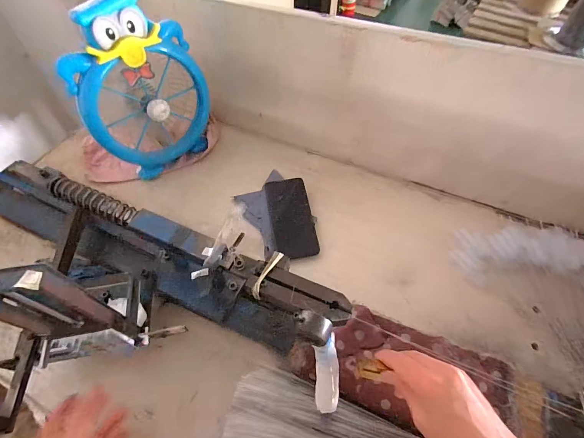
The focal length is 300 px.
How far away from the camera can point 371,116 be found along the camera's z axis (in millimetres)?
572

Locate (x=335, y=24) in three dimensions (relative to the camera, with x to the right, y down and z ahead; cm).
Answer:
(6.7, -30.0, 47.0)

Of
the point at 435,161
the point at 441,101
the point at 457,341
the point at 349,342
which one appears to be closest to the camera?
the point at 349,342

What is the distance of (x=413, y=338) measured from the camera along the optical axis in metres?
0.40

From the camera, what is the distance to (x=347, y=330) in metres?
0.41

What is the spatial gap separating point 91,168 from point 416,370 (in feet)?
2.32

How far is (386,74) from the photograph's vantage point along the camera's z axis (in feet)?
1.66

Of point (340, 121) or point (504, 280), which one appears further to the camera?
point (340, 121)

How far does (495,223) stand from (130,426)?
0.65m

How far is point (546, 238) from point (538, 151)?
0.14 meters

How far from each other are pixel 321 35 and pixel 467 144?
0.31 m

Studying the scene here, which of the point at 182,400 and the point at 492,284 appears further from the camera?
the point at 492,284

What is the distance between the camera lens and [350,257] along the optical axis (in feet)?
1.77

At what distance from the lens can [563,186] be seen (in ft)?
1.71

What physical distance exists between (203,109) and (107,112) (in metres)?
0.18

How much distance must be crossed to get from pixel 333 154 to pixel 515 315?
16.97 inches

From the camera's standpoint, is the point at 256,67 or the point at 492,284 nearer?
the point at 492,284

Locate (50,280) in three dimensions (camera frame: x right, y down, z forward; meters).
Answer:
(-0.197, 0.050, 0.248)

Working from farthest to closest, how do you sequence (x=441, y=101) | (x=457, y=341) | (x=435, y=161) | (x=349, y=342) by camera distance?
(x=435, y=161) > (x=441, y=101) > (x=457, y=341) > (x=349, y=342)

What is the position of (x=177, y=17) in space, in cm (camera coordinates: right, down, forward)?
(-21.7, -38.3, 57.9)

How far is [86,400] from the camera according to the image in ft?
1.09

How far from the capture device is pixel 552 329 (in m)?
0.46

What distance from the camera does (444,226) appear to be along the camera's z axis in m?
0.56
